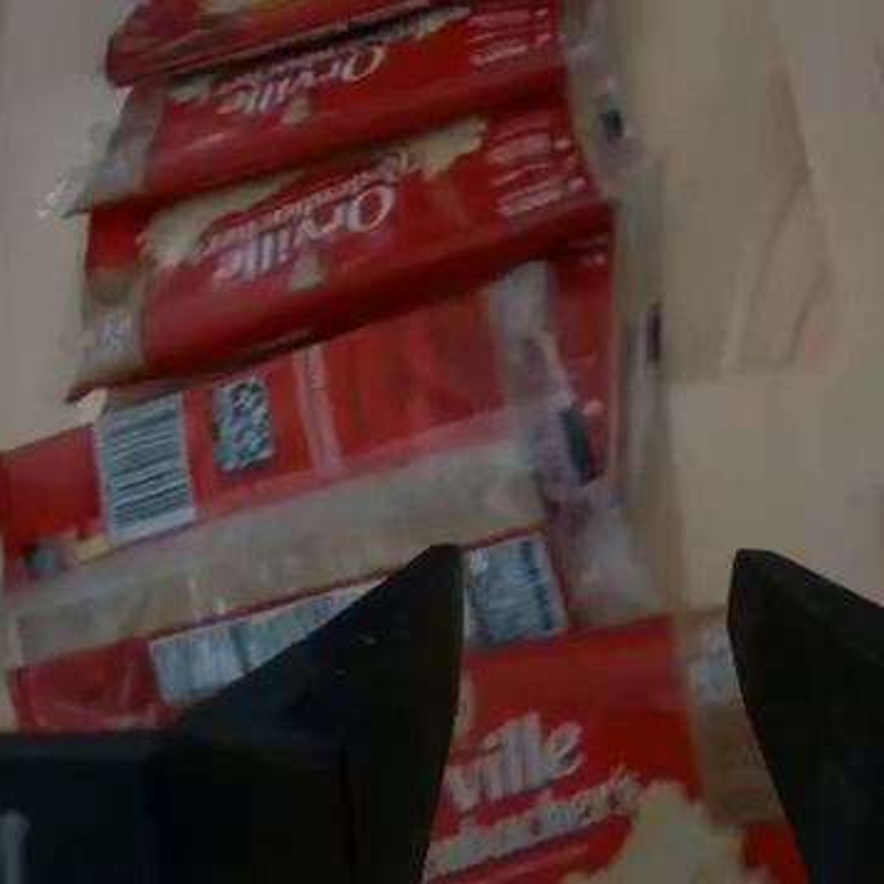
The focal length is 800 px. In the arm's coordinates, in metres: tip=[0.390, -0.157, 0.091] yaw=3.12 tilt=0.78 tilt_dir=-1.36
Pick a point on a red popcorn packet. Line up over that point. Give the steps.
Red popcorn packet: at (235, 275)
Spot straight below the gripper: (656, 660)
Error right in the picture ≈ -0.108 m
Error up in the picture ≈ 0.105 m
Picture right, in the arm's axes = (cos(yaw), sin(yaw)) = (cos(3.12), sin(3.12)) = (-1.000, 0.022)
Picture up, in the arm's axes = (-sin(yaw), cos(yaw)) = (-0.022, -1.000)
Move = error right × picture right + error up × picture up = -0.108 × (-1.000, 0.022) + 0.105 × (-0.022, -1.000) = (0.106, -0.107) m
New position = tip + move = (0.390, -0.157) + (0.106, -0.107) = (0.496, -0.264) m
Length of the move = √(0.106² + (-0.107)²) = 0.151 m
Lined up before moving (within 0.02 m)? 0.151 ≥ 0.02, so no
